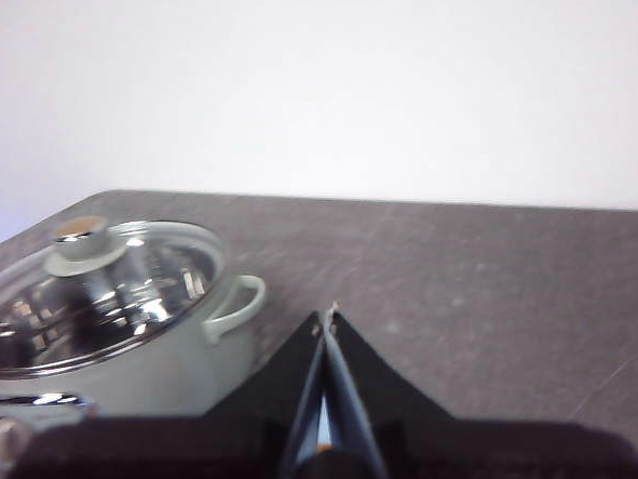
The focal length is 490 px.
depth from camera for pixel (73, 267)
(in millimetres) The depth is 424 mm.
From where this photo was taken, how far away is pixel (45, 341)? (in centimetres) About 50 cm from the camera.
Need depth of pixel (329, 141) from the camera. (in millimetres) Close to 846 mm.
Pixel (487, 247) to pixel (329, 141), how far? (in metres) Estimated: 0.33 m.
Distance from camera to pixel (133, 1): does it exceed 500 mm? yes
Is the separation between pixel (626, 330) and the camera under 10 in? no
